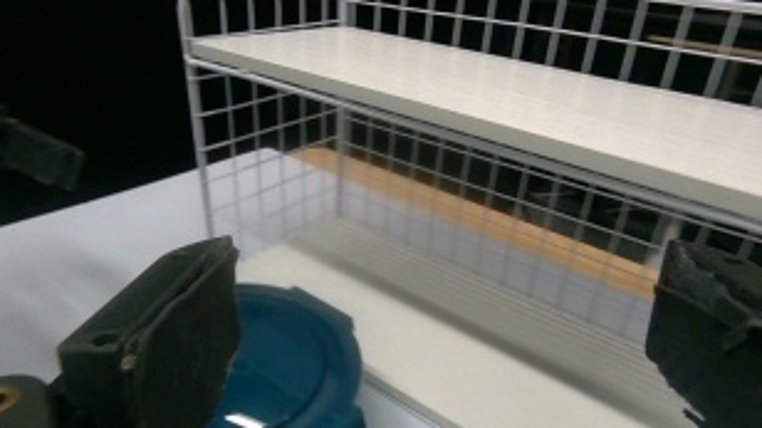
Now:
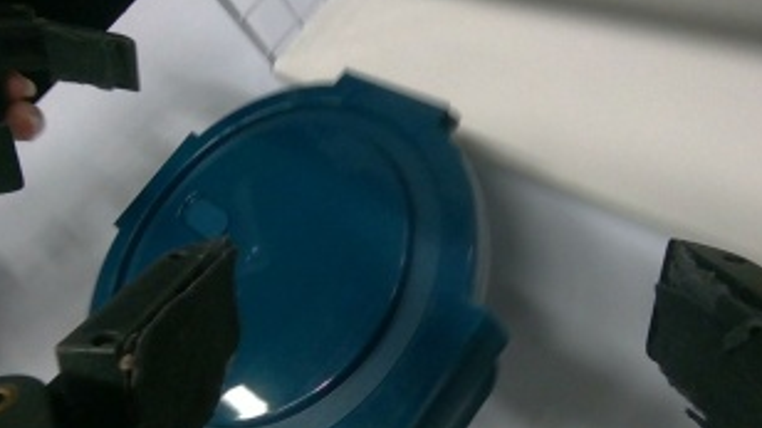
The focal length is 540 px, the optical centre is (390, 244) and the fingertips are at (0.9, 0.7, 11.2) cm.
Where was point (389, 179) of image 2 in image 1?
[313, 342]
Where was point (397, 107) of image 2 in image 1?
[323, 311]
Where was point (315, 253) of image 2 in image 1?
[262, 367]
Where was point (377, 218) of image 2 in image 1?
[304, 358]
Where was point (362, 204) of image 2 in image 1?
[296, 350]
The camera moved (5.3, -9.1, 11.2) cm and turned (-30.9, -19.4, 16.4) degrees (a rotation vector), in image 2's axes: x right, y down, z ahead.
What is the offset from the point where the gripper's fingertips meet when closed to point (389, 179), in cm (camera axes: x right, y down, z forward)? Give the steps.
Same point in image 1: (313, 342)
Lens distortion: small
Without the rotation = (313, 342) rotated by (30.9, 19.4, -16.4) degrees = (489, 32)
Parallax in y = 32 - 179 = -147 px
Pixels from centre = 32 - 244 = -212 px
Depth = (focal length * move down - pixels from centre * move ahead) / parallax = (540 * (-9.1) - (-212) * 11.2) / (-147) = (-4914 - (-2374.4)) / (-147) = -2539.6 / (-147) = 17.3 cm
Right of the camera = (x - centre x) * depth / focal length = (389 - 390) * 17.3 / 540 = 0.0 cm
Down from the camera = (y - centre y) * depth / focal length = (179 - 244) * 17.3 / 540 = -2.1 cm
Offset = (right, down, depth) - fingertips = (0.0, -2.1, 17.3) - (0.9, 0.7, 11.2) = (-0.9, -2.8, 6.1) cm
Would the fingertips close on that exact spot? no
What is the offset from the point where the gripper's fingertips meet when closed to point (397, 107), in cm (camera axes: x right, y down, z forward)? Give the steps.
Same point in image 1: (323, 311)
Lens distortion: small
Without the rotation = (323, 311) rotated by (30.9, 19.4, -16.4) degrees = (490, -5)
Parallax in y = -5 - 107 = -112 px
Pixels from centre = -5 - 244 = -249 px
Depth = (focal length * move down - pixels from centre * move ahead) / parallax = (540 * (-9.1) - (-249) * 11.2) / (-112) = (-4914 - (-2788.8)) / (-112) = -2125.2 / (-112) = 19.0 cm
Right of the camera = (x - centre x) * depth / focal length = (397 - 390) * 19.0 / 540 = 0.2 cm
Down from the camera = (y - centre y) * depth / focal length = (107 - 244) * 19.0 / 540 = -4.8 cm
Offset = (right, down, depth) - fingertips = (0.2, -4.8, 19.0) - (0.9, 0.7, 11.2) = (-0.7, -5.5, 7.8) cm
Would the fingertips close on that exact spot? no
